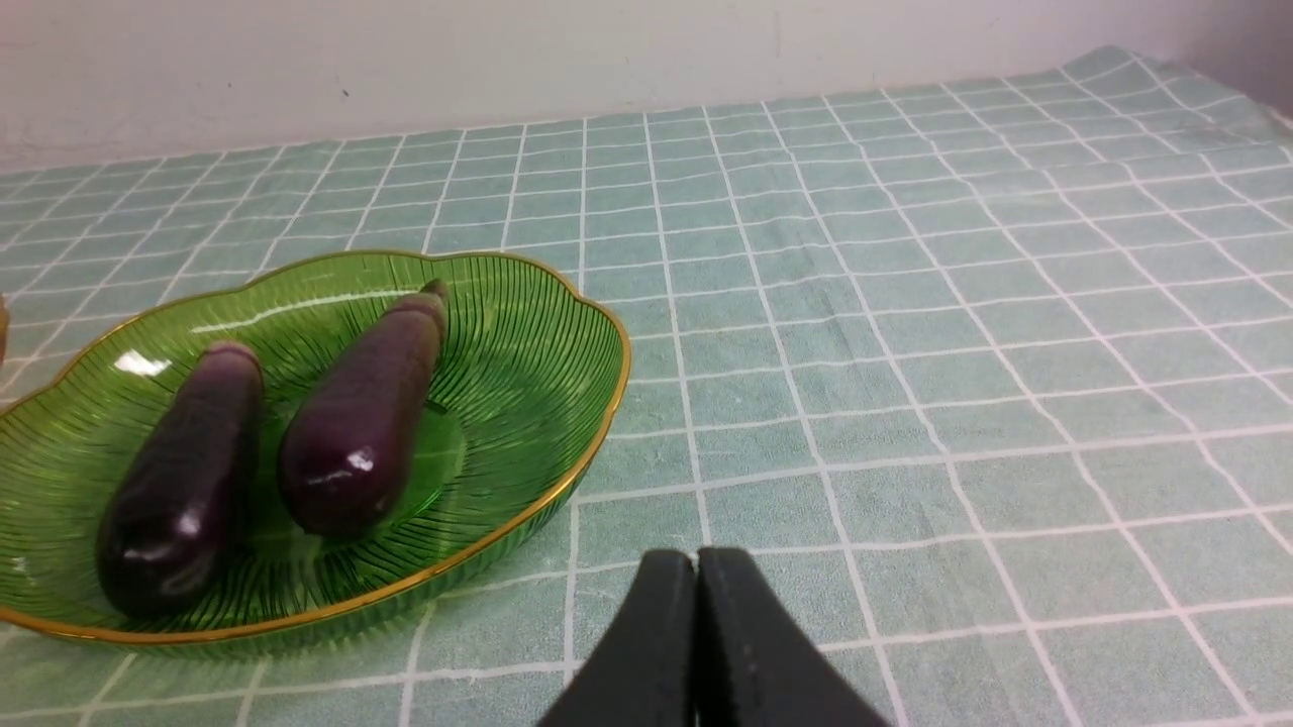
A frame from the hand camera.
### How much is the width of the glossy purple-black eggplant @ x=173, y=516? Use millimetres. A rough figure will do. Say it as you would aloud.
forty-two millimetres

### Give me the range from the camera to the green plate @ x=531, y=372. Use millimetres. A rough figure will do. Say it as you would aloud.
four hundred twenty-two millimetres

